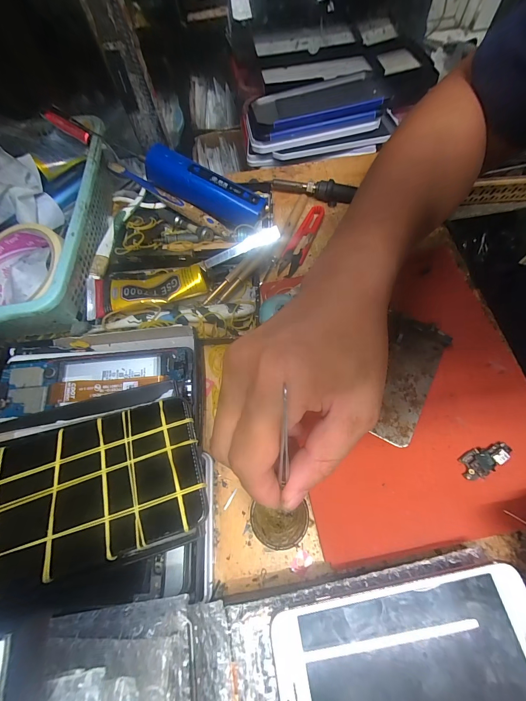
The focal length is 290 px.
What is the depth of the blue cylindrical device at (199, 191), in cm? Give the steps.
Edge pixels: (144, 161), (261, 219)
Physical span ≈ 14.2 cm
Span in the image = √((261 − 144)² + (219 − 161)²) = 131 px
Distance from the camera = focal length × physical span ÷ span in the image = 290 × 14.2 ÷ 131 = 31.4 cm
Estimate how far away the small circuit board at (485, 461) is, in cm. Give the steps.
Edge pixels: (460, 464), (511, 448)
Physical span ≈ 4.1 cm
Span in the image = √((511 − 460)² + (464 − 448)²) = 53 px
Distance from the camera = focal length × physical span ÷ span in the image = 290 × 4.1 ÷ 53 = 22.4 cm
